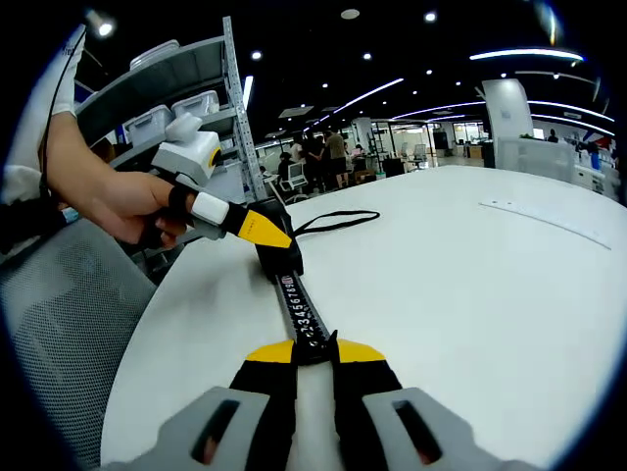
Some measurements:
What's farther from the viewpoint: the surface at (206, 154) or the surface at (468, 150)? Tell me briefly. -> The farther one is the surface at (468, 150).
Is the surface at (246, 276) nearer the camera than the surface at (460, 268), or is it the reverse? Tell me briefly. -> That's the surface at (460, 268).
Next, the distance between the surface at (261, 211) and the surface at (206, 154). [millimeters] Tell me briefly. -> Best guess: 94 mm.
Where along the depth axis is the surface at (261, 211), counting from the camera in millimeters? Tell me briefly. -> Around 210 mm.
Distance, the surface at (236, 297) to the surface at (246, 276) in millimeters? Tell me briefly. -> They're about 46 mm apart.
Could you tell me how far apart the surface at (468, 150) and the surface at (460, 268) really are in millimeters? Tell me briefly. -> Approximately 6529 mm.
